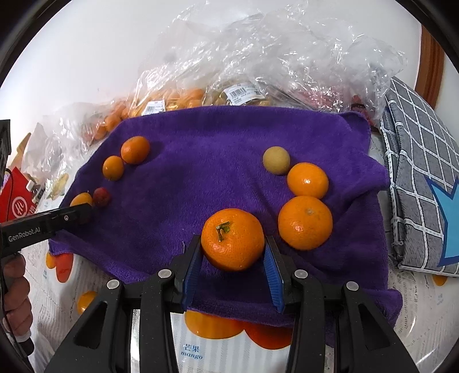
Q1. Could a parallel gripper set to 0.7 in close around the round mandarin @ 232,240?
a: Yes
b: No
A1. b

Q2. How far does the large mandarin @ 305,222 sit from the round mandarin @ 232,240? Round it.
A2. 2 in

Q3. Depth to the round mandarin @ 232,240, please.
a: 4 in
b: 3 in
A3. a

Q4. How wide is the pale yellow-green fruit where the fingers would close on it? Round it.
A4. 1 in

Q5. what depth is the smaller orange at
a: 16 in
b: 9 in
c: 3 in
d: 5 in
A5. d

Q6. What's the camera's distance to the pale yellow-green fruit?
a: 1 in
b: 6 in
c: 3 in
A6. b

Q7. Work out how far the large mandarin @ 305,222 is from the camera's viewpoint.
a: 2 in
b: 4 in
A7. b

